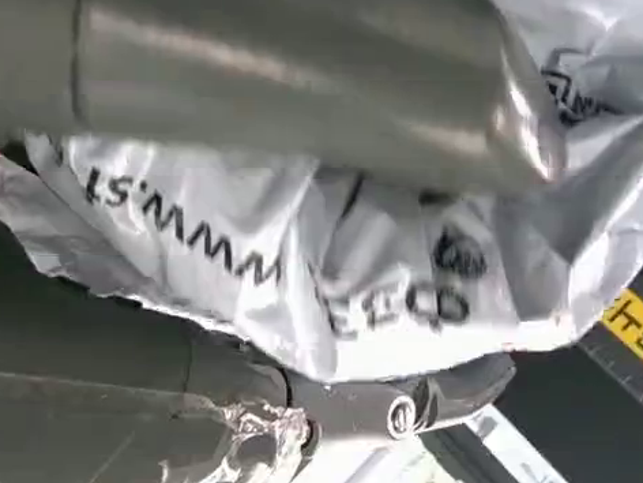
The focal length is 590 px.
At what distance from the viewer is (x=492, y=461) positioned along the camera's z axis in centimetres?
207.7

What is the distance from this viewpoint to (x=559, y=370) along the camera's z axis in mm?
279

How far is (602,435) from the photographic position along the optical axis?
264 millimetres

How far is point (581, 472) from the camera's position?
0.27 metres

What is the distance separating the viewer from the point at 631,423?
259mm

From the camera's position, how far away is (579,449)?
0.27 meters

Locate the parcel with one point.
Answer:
(398, 273)
